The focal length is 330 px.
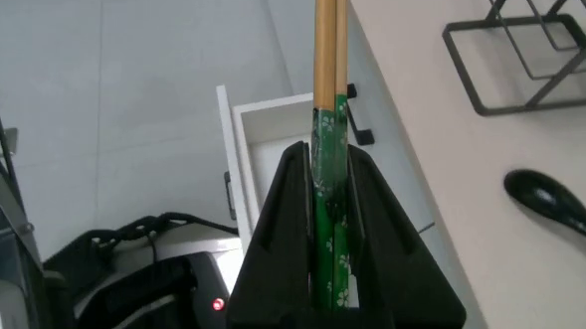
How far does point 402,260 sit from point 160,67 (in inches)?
57.82

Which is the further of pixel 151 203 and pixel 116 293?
pixel 151 203

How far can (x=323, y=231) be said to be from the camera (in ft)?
0.33

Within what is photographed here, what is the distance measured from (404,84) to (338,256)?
0.969ft

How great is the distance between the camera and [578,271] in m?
0.28

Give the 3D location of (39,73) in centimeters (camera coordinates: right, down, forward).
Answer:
(-106.1, -38.3, 137.8)

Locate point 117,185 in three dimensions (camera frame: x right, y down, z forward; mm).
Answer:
(-627, 74, 1178)

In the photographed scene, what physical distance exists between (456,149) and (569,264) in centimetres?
14.1

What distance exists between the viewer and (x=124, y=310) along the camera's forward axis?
2.621 feet

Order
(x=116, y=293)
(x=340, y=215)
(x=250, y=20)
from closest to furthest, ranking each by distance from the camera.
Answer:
(x=340, y=215) < (x=116, y=293) < (x=250, y=20)

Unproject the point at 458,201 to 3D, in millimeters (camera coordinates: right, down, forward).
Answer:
(154, 34, 302)

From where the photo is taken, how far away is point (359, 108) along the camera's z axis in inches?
19.44

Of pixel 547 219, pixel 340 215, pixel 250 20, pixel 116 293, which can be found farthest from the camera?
pixel 250 20

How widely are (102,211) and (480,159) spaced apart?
119.5 cm

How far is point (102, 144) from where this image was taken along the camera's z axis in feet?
4.07

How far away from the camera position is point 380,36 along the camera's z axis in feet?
1.24

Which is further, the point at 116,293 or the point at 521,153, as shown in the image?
the point at 116,293

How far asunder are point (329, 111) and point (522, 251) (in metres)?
0.28

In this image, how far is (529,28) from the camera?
0.40 meters

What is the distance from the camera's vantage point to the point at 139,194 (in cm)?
116.1

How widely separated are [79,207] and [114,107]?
403mm

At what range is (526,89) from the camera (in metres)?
0.36

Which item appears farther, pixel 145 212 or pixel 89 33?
pixel 89 33
